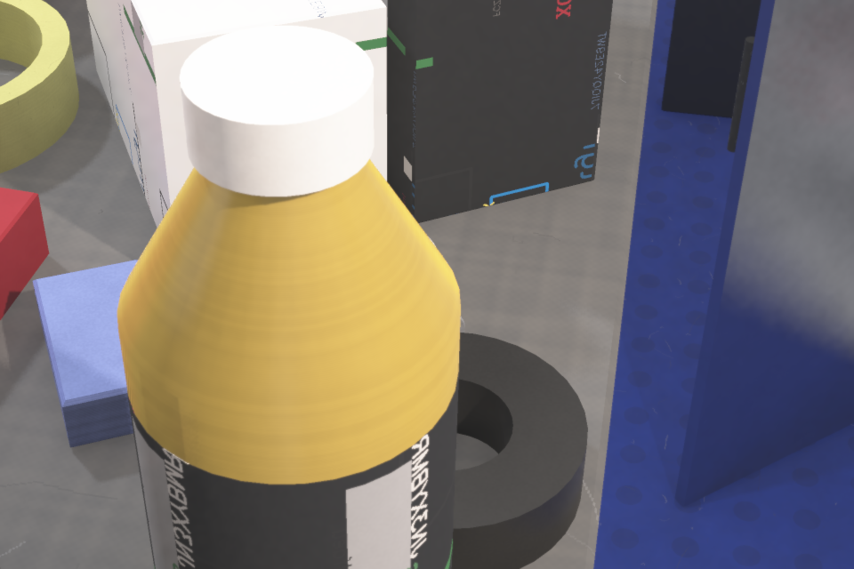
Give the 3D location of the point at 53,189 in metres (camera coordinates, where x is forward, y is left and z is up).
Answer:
(0.463, 0.118, 0.030)

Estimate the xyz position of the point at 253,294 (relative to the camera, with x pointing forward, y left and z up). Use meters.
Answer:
(0.231, 0.027, -0.002)

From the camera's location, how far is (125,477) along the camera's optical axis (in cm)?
36.6

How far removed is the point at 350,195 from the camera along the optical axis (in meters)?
0.23

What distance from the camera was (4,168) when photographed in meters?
0.47

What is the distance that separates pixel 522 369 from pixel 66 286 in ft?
0.42

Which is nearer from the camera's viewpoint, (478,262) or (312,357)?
(312,357)

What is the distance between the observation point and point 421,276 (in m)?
0.24

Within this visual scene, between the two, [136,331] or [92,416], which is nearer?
[136,331]

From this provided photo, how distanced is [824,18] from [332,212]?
997 millimetres

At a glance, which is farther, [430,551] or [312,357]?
[430,551]

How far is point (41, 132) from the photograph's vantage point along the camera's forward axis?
475mm

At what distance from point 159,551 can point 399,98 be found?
0.20 meters

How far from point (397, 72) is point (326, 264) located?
20.9cm

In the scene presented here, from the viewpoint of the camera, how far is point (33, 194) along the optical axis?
42.1 centimetres

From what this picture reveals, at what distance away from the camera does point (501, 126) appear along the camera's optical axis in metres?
0.44

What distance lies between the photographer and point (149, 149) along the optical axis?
0.42 m
